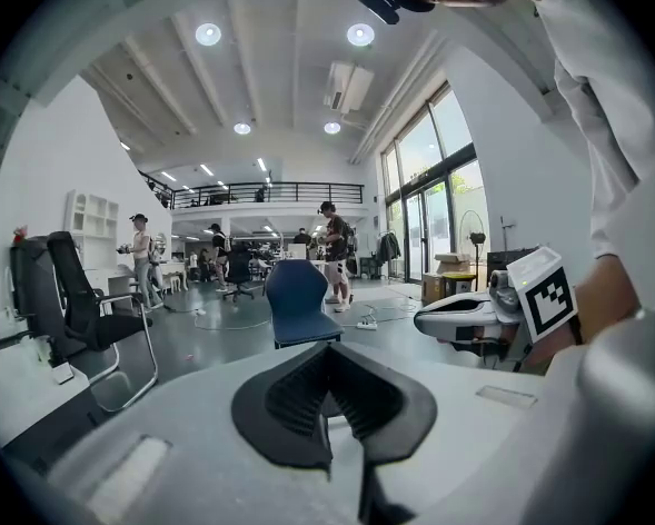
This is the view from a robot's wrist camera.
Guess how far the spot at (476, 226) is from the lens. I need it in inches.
Maybe 89 in.

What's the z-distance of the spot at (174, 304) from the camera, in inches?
Roughly 95 in from the viewpoint.

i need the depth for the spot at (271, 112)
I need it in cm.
It's about 448 cm away.

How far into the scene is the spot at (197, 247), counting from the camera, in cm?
The depth is 608 cm.

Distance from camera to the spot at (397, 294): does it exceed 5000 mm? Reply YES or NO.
NO

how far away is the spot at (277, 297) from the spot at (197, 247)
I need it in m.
Best guess: 7.25 m.

